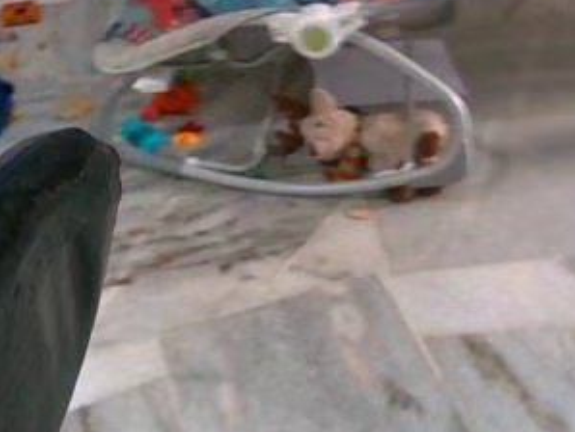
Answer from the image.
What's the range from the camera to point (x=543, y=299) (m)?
1.024
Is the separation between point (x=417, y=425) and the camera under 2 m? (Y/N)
Y
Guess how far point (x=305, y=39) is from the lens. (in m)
1.012
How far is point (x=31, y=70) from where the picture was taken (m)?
1.426
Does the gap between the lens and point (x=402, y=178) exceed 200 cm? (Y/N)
N
